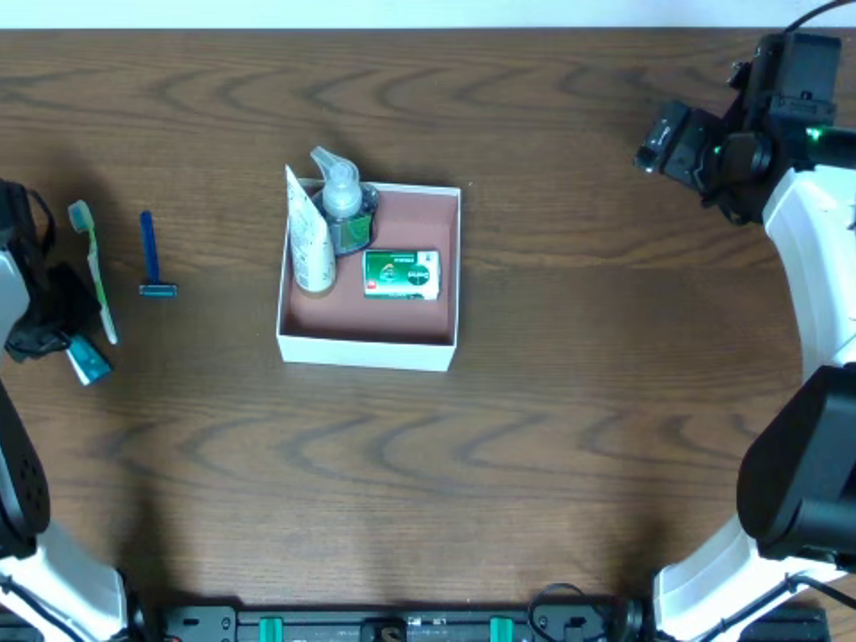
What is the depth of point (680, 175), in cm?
75.8
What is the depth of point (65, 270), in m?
0.85
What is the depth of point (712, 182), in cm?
72.9
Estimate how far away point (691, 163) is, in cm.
75.5
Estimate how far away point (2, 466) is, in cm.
47.4
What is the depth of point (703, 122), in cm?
74.7
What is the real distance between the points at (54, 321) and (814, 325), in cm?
65.1
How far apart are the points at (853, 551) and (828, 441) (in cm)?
8.7
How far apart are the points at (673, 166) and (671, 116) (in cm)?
5.0
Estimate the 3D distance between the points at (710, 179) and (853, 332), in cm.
28.9
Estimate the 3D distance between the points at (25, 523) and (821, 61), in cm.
65.0
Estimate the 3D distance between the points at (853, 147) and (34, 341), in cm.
73.8
